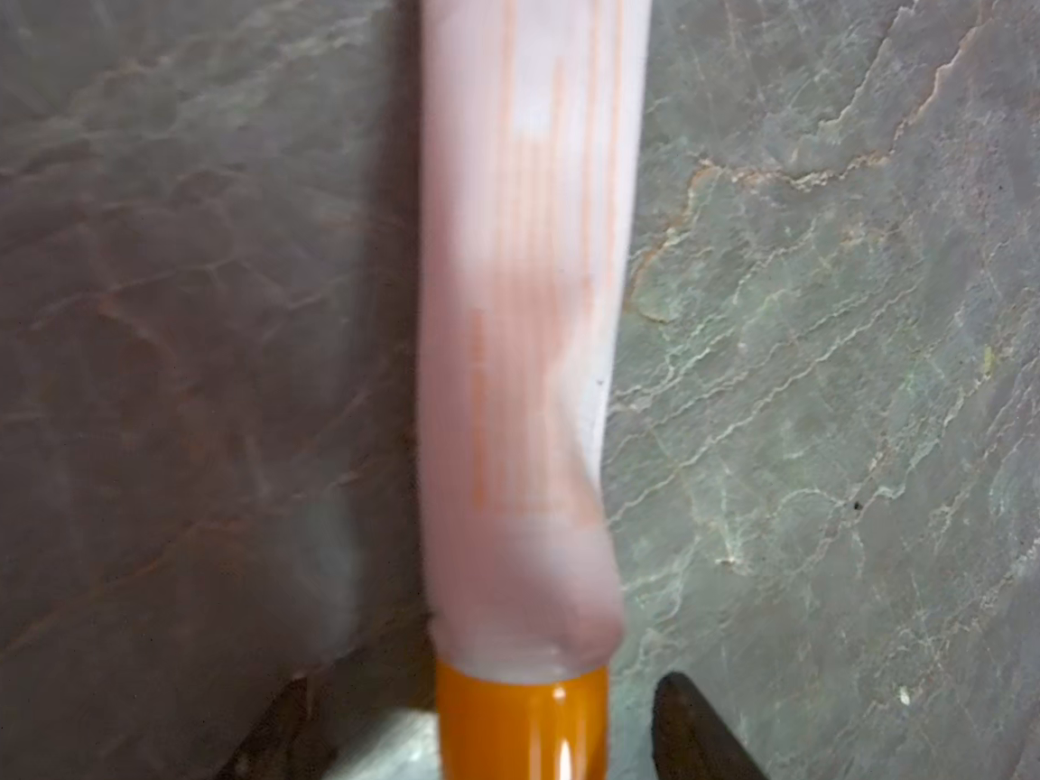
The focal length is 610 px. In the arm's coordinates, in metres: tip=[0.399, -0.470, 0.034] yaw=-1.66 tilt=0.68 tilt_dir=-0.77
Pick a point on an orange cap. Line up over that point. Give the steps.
Orange cap: pixel (521, 737)
Where the gripper would land: (488, 706)
Error right in the picture ~ 0.000 m
Error up in the picture ~ 0.000 m
Picture right, in the arm's axes = (cos(yaw), sin(yaw)) = (cos(-1.66), sin(-1.66)) = (-0.089, -0.996)
Picture up, in the arm's axes = (-sin(yaw), cos(yaw)) = (0.996, -0.089)
Move = error right * picture right + error up * picture up = 0.000 * (-0.089, -0.996) + 0.000 * (0.996, -0.089) = (0.000, 0.000) m
New position = tip + move = (0.399, -0.470) + (0.000, 0.000) = (0.399, -0.470) m
Length of the move = sqrt(0.000**2 + 0.000**2) = 0.000 m
Lined up before the move (within 0.02 m)? 0.000 < 0.02, so yes
